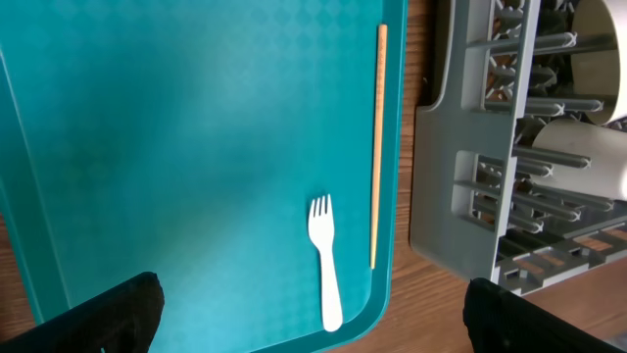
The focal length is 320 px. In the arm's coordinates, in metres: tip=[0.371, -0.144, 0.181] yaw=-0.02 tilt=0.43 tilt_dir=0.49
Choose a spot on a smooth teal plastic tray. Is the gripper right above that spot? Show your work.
Smooth teal plastic tray: pixel (188, 104)
Where the gripper would land: (230, 165)
Offset right in the image ≈ -0.028 m
Offset up in the image ≈ 0.048 m
Image right, in the arm's axes = (cos(yaw), sin(yaw)) = (cos(-0.02), sin(-0.02)) = (1.000, -0.020)
Image up, in the arm's axes = (-sin(yaw), cos(yaw)) = (0.020, 1.000)
Move = offset right × image right + offset up × image up = -0.028 × (1.000, -0.020) + 0.048 × (0.020, 1.000) = (-0.027, 0.049) m
Target = tip + move = (0.371, -0.144) + (-0.027, 0.049) = (0.344, -0.095) m
Distance to move = √((-0.027)² + 0.049²) = 0.056 m
Lined up (within 0.02 m)? 0.056 ≥ 0.02, so no
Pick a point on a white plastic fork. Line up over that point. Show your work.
White plastic fork: pixel (320, 211)
Where the gripper would land: (230, 165)
Offset right in the image ≈ 0.080 m
Offset up in the image ≈ -0.049 m
Image right, in the arm's axes = (cos(yaw), sin(yaw)) = (cos(-0.02), sin(-0.02)) = (1.000, -0.020)
Image up, in the arm's axes = (-sin(yaw), cos(yaw)) = (0.020, 1.000)
Move = offset right × image right + offset up × image up = 0.080 × (1.000, -0.020) + (-0.049) × (0.020, 1.000) = (0.079, -0.051) m
Target = tip + move = (0.371, -0.144) + (0.079, -0.051) = (0.450, -0.195) m
Distance to move = √(0.079² + (-0.051)²) = 0.094 m
Lined up before moving (within 0.02 m)? 0.094 ≥ 0.02, so no
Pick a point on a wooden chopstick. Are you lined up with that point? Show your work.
Wooden chopstick: pixel (382, 50)
Where the gripper would land: (230, 165)
Offset right in the image ≈ 0.135 m
Offset up in the image ≈ 0.096 m
Image right, in the arm's axes = (cos(yaw), sin(yaw)) = (cos(-0.02), sin(-0.02)) = (1.000, -0.020)
Image up, in the arm's axes = (-sin(yaw), cos(yaw)) = (0.020, 1.000)
Move = offset right × image right + offset up × image up = 0.135 × (1.000, -0.020) + 0.096 × (0.020, 1.000) = (0.137, 0.093) m
Target = tip + move = (0.371, -0.144) + (0.137, 0.093) = (0.508, -0.051) m
Distance to move = √(0.137² + 0.093²) = 0.166 m
Lined up (within 0.02 m)? 0.166 ≥ 0.02, so no
